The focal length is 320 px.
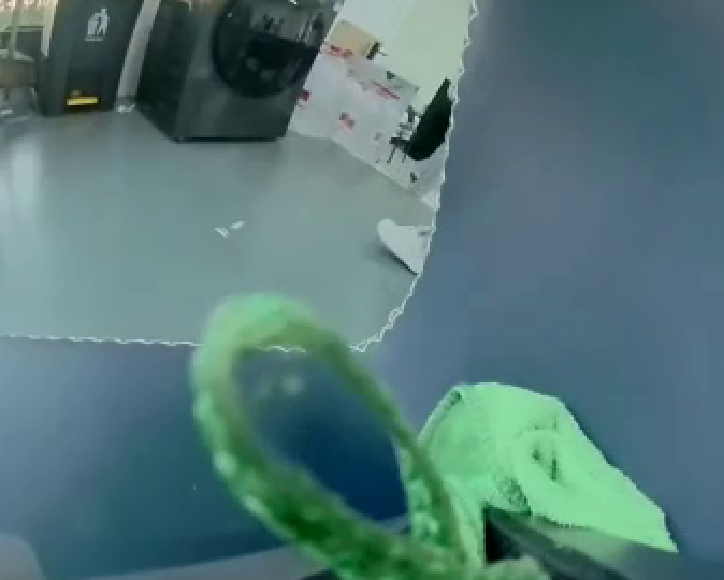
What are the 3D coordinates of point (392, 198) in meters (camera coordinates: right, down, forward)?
(0.147, -0.488, 1.761)

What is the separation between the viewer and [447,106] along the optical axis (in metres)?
3.685

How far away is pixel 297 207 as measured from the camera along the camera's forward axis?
126.4cm

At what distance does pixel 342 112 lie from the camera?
210.0 centimetres

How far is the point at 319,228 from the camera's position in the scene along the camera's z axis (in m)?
1.201

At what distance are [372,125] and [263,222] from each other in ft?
4.400

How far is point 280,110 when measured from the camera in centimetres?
158.2

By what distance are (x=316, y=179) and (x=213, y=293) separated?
907 mm

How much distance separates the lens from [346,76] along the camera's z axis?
197.6cm

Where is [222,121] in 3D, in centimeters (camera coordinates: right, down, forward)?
(-61.1, -71.3, 137.7)

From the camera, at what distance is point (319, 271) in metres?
1.010

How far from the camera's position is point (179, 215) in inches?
38.05

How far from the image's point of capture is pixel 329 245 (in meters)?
1.139

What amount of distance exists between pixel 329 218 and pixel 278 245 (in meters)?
0.329

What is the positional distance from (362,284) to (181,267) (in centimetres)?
49.9

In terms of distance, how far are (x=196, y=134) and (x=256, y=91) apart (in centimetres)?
30.0

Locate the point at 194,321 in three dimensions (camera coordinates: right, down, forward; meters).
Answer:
(-0.365, 0.056, 0.712)
